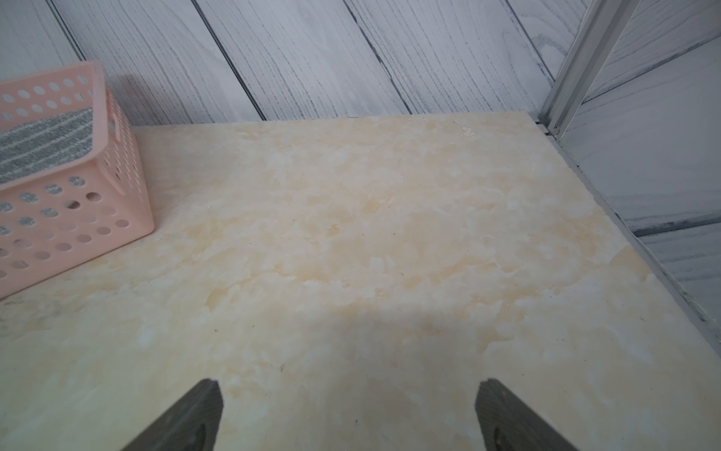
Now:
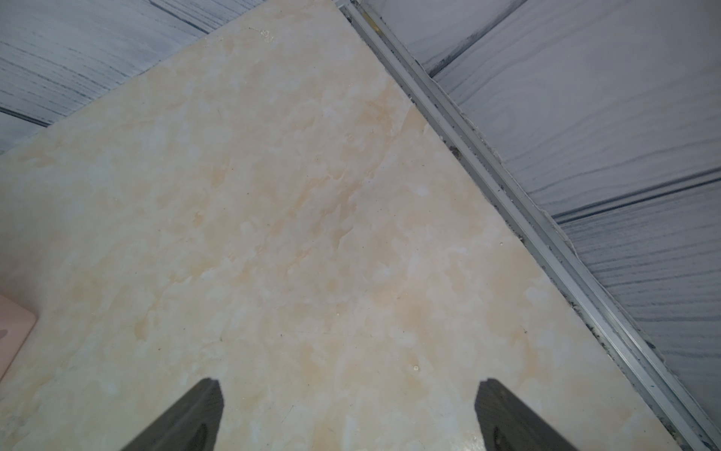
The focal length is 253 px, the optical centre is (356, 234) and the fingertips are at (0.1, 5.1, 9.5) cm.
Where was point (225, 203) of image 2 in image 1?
[367, 230]
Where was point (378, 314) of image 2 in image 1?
out of view
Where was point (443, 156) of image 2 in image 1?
[679, 324]
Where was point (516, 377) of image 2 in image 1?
out of view
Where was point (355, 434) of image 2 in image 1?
out of view
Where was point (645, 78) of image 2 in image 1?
out of view
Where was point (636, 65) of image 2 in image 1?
out of view
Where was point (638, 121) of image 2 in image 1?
out of view
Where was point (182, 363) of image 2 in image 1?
[224, 366]
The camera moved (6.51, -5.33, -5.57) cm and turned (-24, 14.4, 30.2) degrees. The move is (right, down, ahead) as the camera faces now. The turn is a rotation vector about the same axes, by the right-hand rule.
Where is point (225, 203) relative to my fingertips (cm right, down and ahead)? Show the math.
Match in image 1: (367, 230)
Lens distortion: small
Without the rotation = (367, 230) rotated by (24, -14.4, -30.2) degrees = (268, 132)
Parallax in y = 132 - 203 = -71 px
Pixels from centre = 132 - 234 = -102 px
Depth = (focal length × move down - pixels from centre × move ahead) / parallax = (253 × (-5.33) - (-102) × (-5.57)) / (-71) = (-1348.49 - 568.14) / (-71) = -1916.63 / (-71) = 27.0 cm
Right of the camera ≈ -14.1 cm
Down from the camera ≈ -3.1 cm
From the fingertips = (right, down, depth) - fingertips = (-14.1, -3.1, 27.0) - (0.1, 5.1, 9.5) = (-14.2, -8.2, 17.5) cm
Between the fingers? no
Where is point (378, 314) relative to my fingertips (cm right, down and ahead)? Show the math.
Match in image 1: out of view, so can't triangulate
Depth ≈ 23.1 cm
Right of the camera ≈ 2.0 cm
Down from the camera ≈ 6.8 cm
From the fingertips = (right, down, depth) - fingertips = (2.0, 6.8, 23.1) - (0.1, 5.1, 9.5) = (1.9, 1.7, 13.6) cm
Between the fingers? no
